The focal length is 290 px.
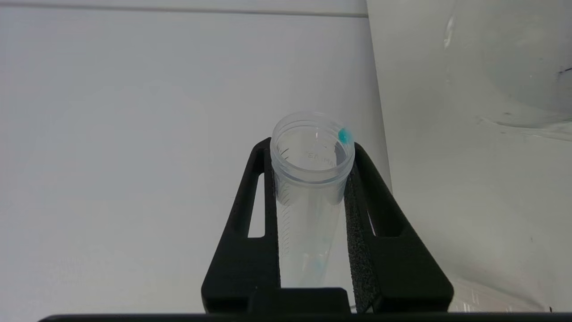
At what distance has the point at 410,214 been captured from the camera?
1.242 ft

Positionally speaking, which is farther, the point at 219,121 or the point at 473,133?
the point at 219,121

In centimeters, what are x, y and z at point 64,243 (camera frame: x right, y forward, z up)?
(-23.9, 31.1, -9.2)

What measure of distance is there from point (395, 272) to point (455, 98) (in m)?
0.28

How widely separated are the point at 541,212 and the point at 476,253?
79 millimetres

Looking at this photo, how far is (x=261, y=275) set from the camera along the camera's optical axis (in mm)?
70

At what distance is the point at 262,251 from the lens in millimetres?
77

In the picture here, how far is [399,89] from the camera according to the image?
0.38 meters

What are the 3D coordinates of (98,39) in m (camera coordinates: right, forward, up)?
(-0.218, 0.336, 0.141)

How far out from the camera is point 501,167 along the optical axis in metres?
0.25

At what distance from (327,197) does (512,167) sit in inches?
8.56

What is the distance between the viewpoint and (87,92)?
329 millimetres

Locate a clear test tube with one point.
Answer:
(311, 179)

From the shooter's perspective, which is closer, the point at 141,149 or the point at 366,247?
the point at 366,247

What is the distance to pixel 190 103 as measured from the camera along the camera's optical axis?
0.36 m

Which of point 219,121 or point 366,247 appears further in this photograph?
point 219,121

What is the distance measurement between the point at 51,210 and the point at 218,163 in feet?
0.61

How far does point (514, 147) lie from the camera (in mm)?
238
